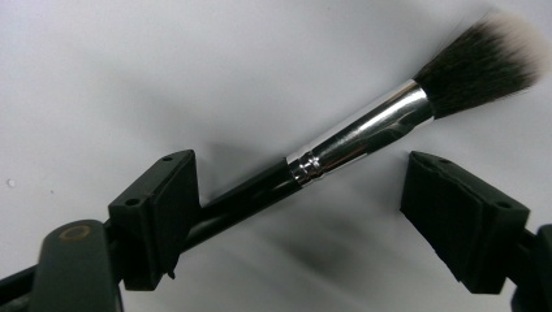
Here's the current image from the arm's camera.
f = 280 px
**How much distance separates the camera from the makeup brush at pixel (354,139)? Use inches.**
3.5 in

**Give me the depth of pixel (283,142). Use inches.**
4.0 in

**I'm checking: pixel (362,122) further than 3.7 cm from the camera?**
Yes

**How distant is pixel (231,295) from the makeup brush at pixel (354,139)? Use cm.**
8.4 cm

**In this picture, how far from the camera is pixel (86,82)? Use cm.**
10.1 cm

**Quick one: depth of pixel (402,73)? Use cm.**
9.2 cm

